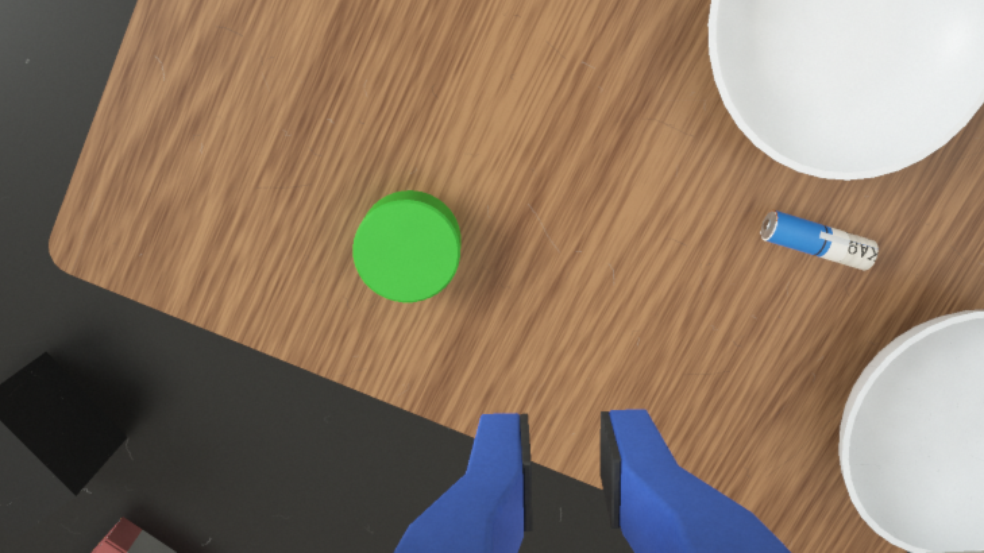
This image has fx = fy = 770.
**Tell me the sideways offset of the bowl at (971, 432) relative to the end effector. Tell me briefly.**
Roughly 8.6 inches right.

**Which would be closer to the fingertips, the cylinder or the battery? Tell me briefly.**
The cylinder.

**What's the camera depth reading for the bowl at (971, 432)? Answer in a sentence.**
Its depth is about 14.8 inches.

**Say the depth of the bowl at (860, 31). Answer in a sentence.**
That's 12.9 inches.

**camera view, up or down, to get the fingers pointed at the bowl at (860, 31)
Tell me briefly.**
Up, in the camera frame.

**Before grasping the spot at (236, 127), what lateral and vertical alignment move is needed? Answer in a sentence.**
Adjust 4.8 inches left and 1.2 inches up.

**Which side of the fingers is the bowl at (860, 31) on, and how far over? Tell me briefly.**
5.6 inches right, approximately.

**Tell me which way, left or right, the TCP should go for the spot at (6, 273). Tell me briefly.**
The spot at (6, 273)? left.

